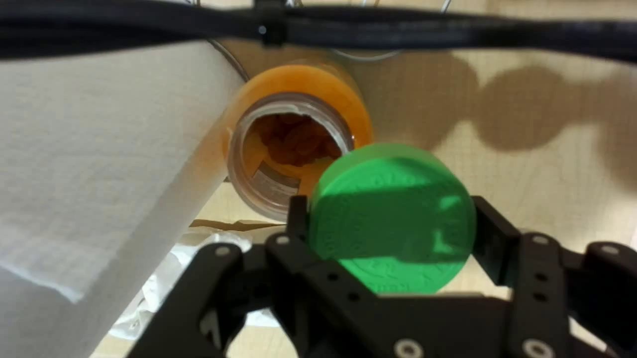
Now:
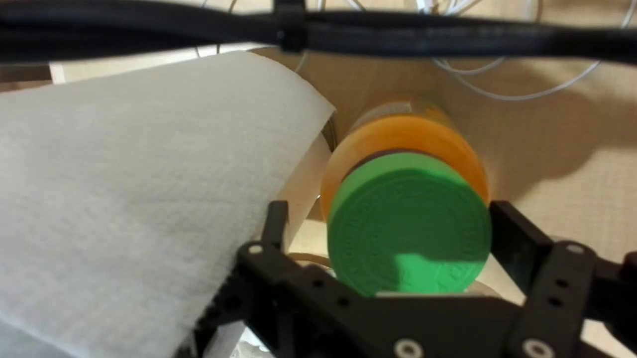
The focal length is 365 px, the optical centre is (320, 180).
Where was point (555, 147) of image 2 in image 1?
[410, 103]
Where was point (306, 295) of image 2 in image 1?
on the gripper
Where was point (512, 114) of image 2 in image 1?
[371, 73]
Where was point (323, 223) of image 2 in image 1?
[215, 189]
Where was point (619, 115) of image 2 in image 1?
[457, 71]
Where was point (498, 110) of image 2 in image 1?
[359, 70]
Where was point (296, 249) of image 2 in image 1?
[193, 217]
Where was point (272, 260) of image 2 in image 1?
on the gripper
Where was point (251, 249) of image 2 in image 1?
on the gripper
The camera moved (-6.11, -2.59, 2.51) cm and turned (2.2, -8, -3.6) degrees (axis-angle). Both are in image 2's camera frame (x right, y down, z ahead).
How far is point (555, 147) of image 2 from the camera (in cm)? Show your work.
Match in image 1: (410, 103)
Lens distortion: small
With the camera's turn undone = (410, 103) rotated by (-2.2, 8, 3.6) degrees = (470, 122)
Parallax in x = 470 - 555 = -85 px
Pixels from centre = 470 - 320 = 150 px
Depth = (focal length · move right - pixels from centre · move ahead) / parallax = (365 · (-6.11) - 150 · 2.51) / (-85) = (-2230.15 - 376.5) / (-85) = -2606.65 / (-85) = 30.7 cm
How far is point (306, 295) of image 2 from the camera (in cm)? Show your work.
Match in image 1: it moves with the camera, so can't triangulate
Estimated depth ≈ 8.7 cm
